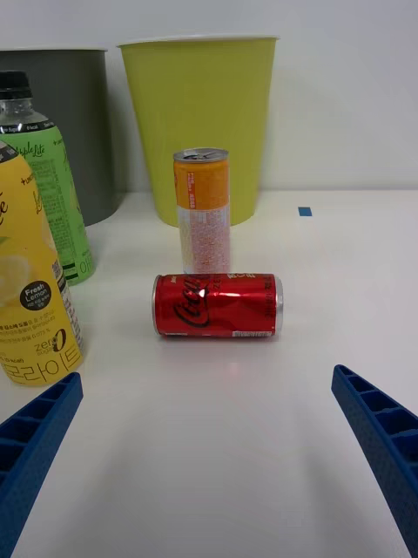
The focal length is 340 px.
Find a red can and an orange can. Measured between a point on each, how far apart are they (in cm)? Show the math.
Red can: pixel (218, 306), depth ≈ 27.1 cm
Orange can: pixel (203, 209), depth ≈ 31.5 cm
Offset in the image plane ≈ 8.6 cm
Depth offset = 31.5 - 27.1 = 4.4 cm
Distance = √(offset in the image plane² + depth offset²) = √(8.6² + 4.4²) = 9.7 cm
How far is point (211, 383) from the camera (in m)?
0.259
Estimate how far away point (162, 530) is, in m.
0.178
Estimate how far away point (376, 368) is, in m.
0.263
